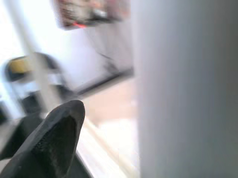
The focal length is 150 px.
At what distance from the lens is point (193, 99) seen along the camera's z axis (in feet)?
0.202

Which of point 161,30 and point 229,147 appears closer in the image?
point 229,147

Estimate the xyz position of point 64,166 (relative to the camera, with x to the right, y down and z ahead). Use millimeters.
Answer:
(-24, 36, 67)

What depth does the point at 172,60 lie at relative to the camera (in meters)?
0.099

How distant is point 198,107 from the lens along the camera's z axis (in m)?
0.060

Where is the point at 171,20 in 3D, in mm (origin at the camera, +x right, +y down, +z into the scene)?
(34, -44, 97)

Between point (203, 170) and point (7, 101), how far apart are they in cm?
96.6

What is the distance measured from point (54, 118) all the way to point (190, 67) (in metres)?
0.065

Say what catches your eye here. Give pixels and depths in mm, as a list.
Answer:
- leg (186,89): 63 mm

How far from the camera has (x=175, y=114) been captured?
6.8cm

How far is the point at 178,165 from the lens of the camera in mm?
74

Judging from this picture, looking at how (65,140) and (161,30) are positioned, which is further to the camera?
(161,30)

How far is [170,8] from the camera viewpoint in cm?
9.9

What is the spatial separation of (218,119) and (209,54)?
0.081 ft

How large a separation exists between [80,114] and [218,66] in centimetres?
6.8

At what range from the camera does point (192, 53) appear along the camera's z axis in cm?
6.0

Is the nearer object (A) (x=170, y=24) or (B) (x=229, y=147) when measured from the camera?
(B) (x=229, y=147)

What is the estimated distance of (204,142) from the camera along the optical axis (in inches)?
2.40
